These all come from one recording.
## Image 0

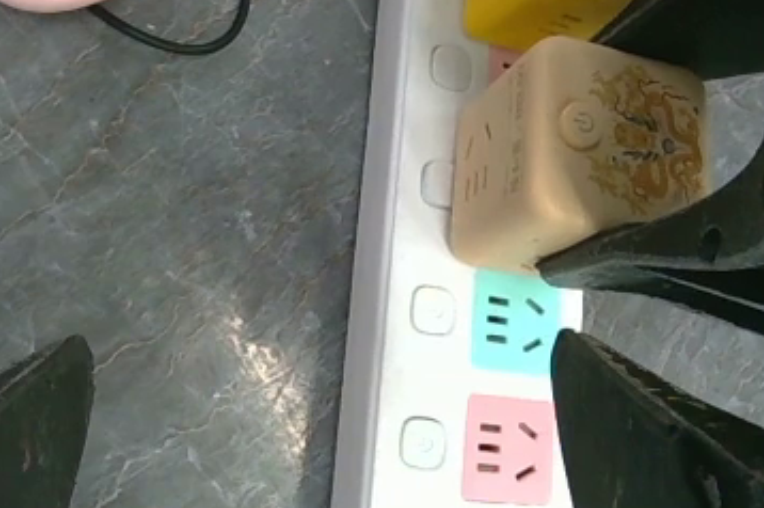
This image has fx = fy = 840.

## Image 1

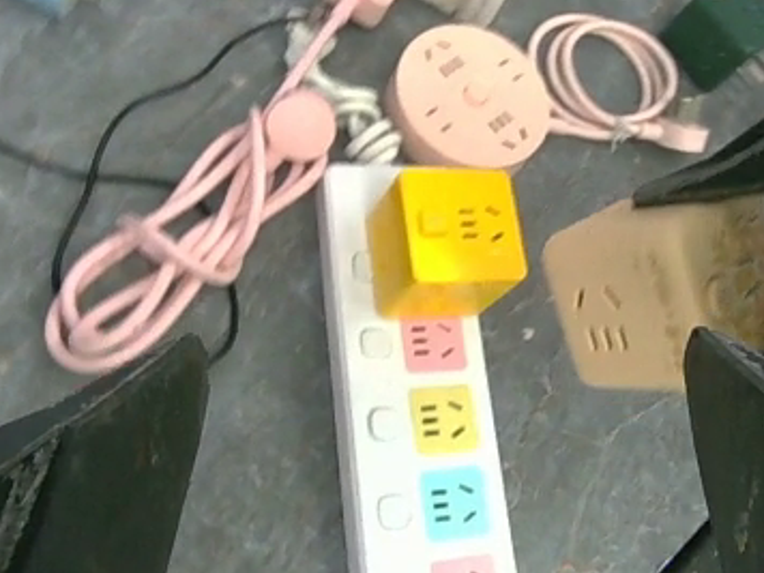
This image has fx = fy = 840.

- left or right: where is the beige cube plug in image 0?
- right
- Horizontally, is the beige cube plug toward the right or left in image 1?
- right
